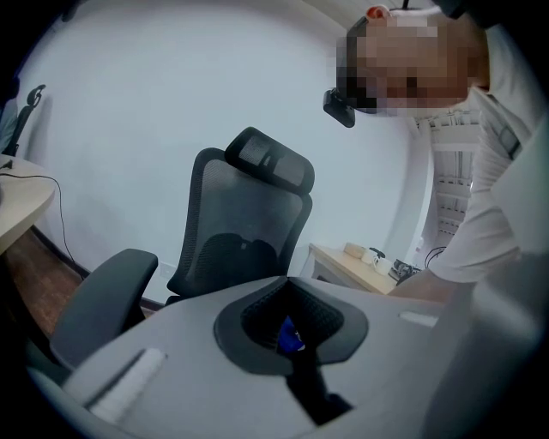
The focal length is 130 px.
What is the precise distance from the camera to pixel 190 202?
326 mm

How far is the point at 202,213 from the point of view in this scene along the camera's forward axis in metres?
0.35

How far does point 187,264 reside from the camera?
0.34 metres

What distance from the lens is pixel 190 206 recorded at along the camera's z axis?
0.33 m

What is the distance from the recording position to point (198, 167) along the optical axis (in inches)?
12.67

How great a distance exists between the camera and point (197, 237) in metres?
0.35
